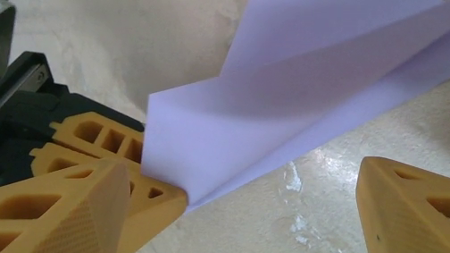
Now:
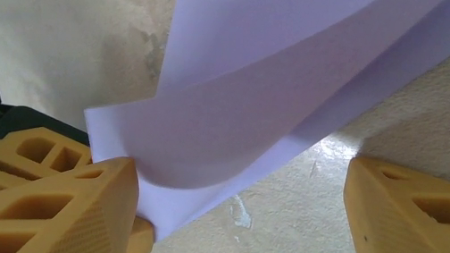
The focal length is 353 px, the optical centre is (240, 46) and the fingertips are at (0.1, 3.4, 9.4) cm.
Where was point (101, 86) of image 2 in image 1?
[182, 63]
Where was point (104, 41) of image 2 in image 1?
[191, 24]
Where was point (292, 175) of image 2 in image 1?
[343, 143]
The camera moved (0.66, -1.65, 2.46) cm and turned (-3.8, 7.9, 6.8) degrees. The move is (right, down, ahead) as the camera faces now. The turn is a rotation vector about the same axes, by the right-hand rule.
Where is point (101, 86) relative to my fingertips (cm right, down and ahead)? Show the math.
Match in image 1: (182, 63)
Lens distortion: small
Without the rotation = (182, 63) rotated by (3.8, -7.9, -6.8) degrees = (132, 50)
Parallax in y = 50 - 86 = -36 px
Pixels from centre = 50 - 46 = 4 px
Depth = (focal length * move down - pixels from centre * move ahead) / parallax = (353 * (-1.65) - 4 * 2.46) / (-36) = (-582.45 - 9.84) / (-36) = -592.29 / (-36) = 16.5 cm
Right of the camera = (x - centre x) * depth / focal length = (101 - 240) * 16.5 / 353 = -6.5 cm
Down from the camera = (y - centre y) * depth / focal length = (86 - 46) * 16.5 / 353 = 1.9 cm
Offset = (right, down, depth) - fingertips = (-6.5, 1.9, 16.5) - (0.1, 3.4, 9.4) = (-6.6, -1.5, 7.1) cm
If I closed now, would that point be between the fingertips? no
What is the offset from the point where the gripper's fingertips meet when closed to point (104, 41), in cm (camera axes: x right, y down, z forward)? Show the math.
Match in image 1: (191, 24)
Lens distortion: small
Without the rotation = (191, 24) rotated by (3.8, -7.9, -6.8) degrees = (136, 9)
Parallax in x = 136 - 104 = 32 px
Pixels from centre = 136 - 240 = -104 px
Depth = (focal length * move right - pixels from centre * move ahead) / parallax = (353 * 0.66 - (-104) * 2.46) / 32 = (232.98 - (-255.84)) / 32 = 488.82 / 32 = 15.3 cm
Right of the camera = (x - centre x) * depth / focal length = (104 - 240) * 15.3 / 353 = -5.9 cm
Down from the camera = (y - centre y) * depth / focal length = (41 - 46) * 15.3 / 353 = -0.2 cm
Offset = (right, down, depth) - fingertips = (-5.9, -0.2, 15.3) - (0.1, 3.4, 9.4) = (-6.0, -3.6, 5.9) cm
If I closed now, would that point be between the fingertips? no
